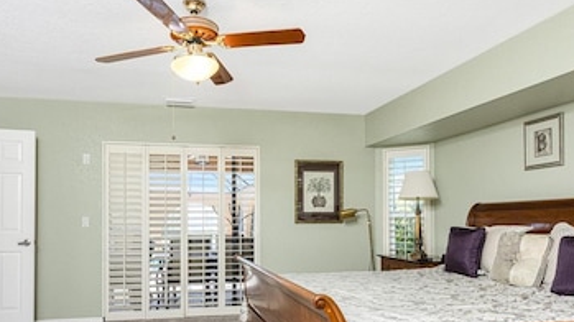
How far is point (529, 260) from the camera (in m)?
3.055
